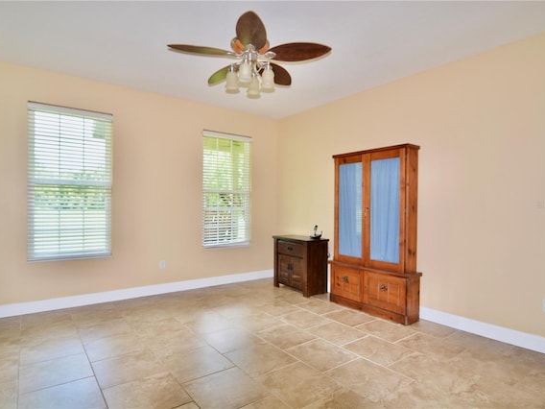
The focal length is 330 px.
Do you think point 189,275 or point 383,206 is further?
point 189,275

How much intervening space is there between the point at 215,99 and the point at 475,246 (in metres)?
3.77

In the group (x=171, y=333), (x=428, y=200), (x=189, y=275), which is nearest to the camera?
(x=171, y=333)

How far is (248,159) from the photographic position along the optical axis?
220 inches

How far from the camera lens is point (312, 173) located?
5235 mm

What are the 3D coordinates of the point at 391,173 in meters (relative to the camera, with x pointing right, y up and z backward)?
(1.34, 0.35, -3.72)

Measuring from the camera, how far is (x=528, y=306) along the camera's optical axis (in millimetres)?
2994

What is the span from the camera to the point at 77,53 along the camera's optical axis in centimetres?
333

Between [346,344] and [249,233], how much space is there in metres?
2.94

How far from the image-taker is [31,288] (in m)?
3.70

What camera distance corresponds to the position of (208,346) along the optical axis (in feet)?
9.44

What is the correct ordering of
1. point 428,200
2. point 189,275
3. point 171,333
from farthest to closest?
point 189,275
point 428,200
point 171,333

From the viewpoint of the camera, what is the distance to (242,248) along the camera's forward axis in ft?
18.0

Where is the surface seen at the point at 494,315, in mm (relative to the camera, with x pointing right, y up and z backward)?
(2128, -1063, -3191)

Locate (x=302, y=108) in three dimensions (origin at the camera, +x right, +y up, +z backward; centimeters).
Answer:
(48, 153, -526)

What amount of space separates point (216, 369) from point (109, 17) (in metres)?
2.96

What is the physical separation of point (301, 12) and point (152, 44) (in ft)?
4.89

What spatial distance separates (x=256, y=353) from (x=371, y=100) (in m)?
3.38

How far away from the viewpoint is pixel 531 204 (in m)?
3.00

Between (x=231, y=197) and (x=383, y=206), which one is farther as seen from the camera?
(x=231, y=197)

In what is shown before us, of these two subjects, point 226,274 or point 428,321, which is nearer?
point 428,321

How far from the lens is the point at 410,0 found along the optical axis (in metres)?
2.46

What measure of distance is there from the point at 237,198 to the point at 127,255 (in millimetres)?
1933
